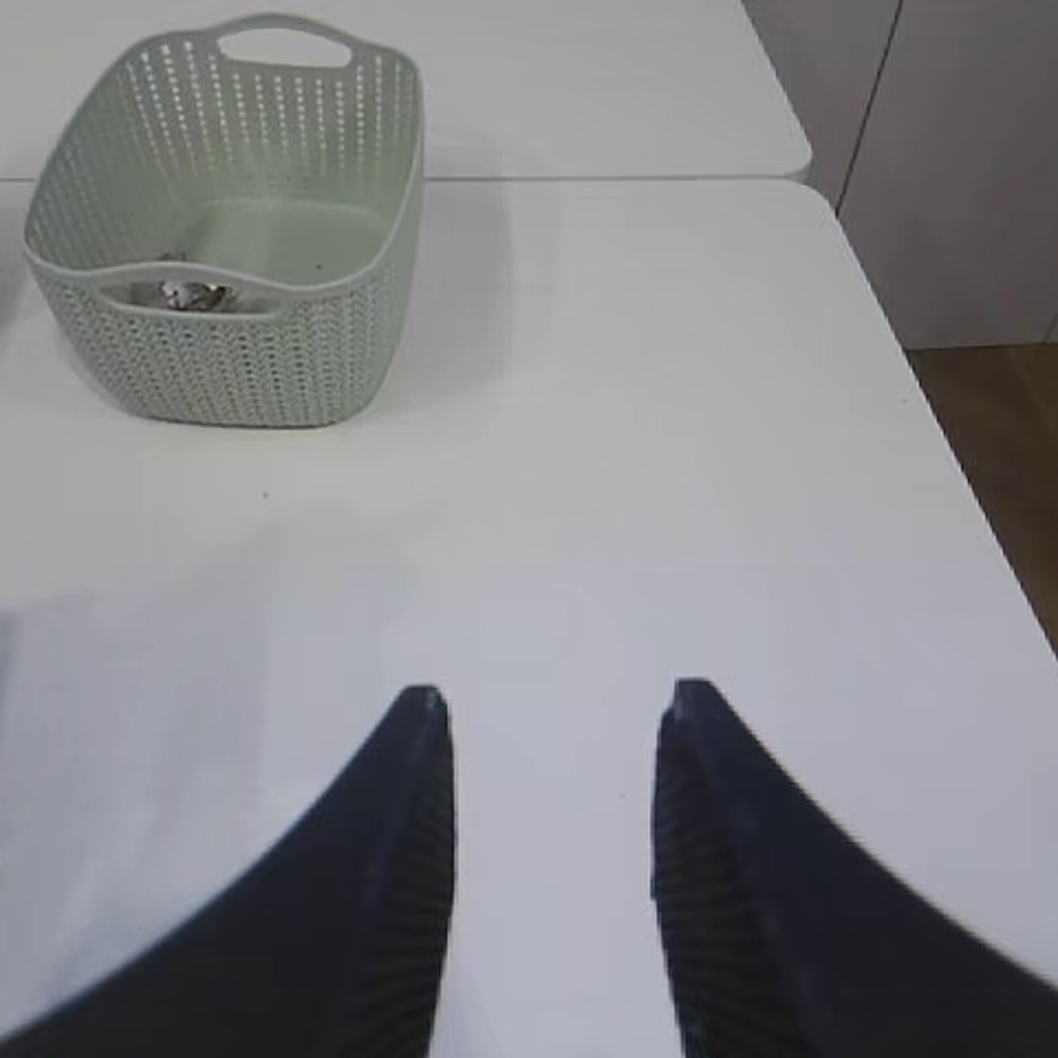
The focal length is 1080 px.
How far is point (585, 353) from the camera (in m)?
0.547
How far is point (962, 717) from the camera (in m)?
0.418
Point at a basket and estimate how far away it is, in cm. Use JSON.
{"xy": [234, 192], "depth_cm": 60.4}
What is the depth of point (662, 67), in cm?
75.4
